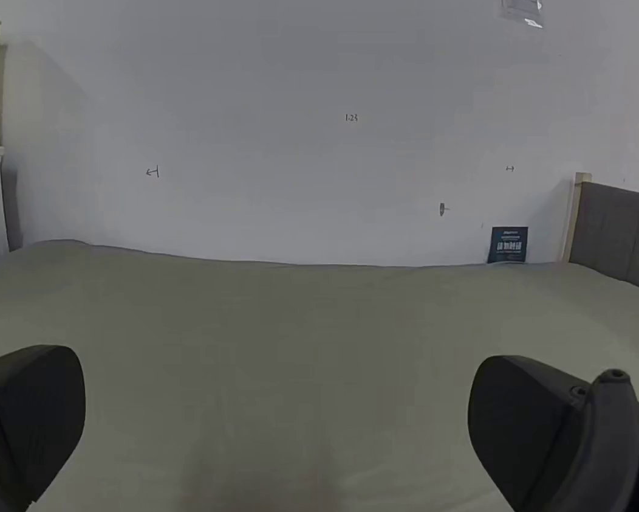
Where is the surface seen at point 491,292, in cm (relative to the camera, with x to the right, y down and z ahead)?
(48.9, 11.7, 91.7)

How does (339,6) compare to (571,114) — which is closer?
(339,6)

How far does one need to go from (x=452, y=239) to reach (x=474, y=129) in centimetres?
39.1

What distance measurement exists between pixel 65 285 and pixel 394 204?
1012 mm

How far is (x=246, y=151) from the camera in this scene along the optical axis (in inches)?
40.08

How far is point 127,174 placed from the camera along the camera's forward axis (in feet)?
3.30

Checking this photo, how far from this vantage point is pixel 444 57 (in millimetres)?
972

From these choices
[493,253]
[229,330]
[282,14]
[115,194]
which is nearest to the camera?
[229,330]

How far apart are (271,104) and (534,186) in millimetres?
1020

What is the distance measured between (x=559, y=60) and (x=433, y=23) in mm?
581

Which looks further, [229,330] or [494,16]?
[494,16]

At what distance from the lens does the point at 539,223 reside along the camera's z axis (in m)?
1.20

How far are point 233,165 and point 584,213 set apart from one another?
1292mm

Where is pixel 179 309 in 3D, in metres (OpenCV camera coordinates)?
(-0.308, 0.129, 0.728)

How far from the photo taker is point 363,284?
3.174ft

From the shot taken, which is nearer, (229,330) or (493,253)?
(229,330)

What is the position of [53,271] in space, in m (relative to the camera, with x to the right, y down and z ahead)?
(-0.741, 0.077, 0.780)

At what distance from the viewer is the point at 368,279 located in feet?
3.28

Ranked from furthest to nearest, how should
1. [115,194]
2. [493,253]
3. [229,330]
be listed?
[493,253] > [115,194] > [229,330]

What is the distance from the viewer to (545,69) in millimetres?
1011

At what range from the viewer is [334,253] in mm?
1148

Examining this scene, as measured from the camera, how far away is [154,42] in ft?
2.84

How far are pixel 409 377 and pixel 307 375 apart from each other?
0.17 metres
